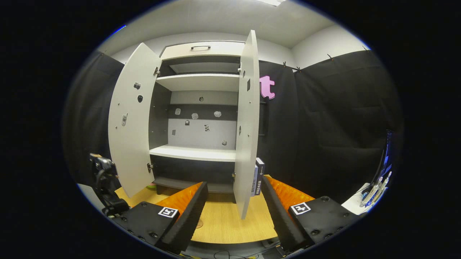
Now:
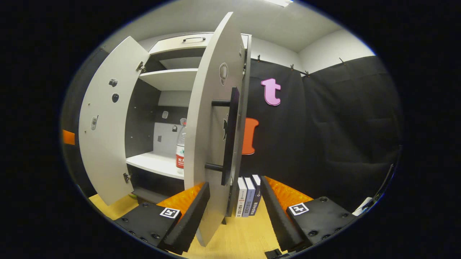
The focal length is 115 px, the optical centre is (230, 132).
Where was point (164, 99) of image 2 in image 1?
[175, 98]
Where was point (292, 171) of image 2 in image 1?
[289, 156]
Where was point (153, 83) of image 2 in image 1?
[166, 85]
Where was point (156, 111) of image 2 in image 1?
[169, 109]
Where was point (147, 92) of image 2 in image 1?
[161, 92]
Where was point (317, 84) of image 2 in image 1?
[308, 78]
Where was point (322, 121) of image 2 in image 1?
[313, 111]
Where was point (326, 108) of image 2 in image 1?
[316, 100]
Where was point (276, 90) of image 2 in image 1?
[271, 85]
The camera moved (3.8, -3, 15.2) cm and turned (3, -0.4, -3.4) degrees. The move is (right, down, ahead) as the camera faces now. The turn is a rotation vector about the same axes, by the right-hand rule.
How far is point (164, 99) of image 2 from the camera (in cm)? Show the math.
In image 1: (175, 98)
Lens distortion: too large to triangulate
Depth: about 64.8 cm
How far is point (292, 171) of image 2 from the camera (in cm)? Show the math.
In image 1: (289, 156)
Lens distortion: too large to triangulate
Depth: about 89.3 cm
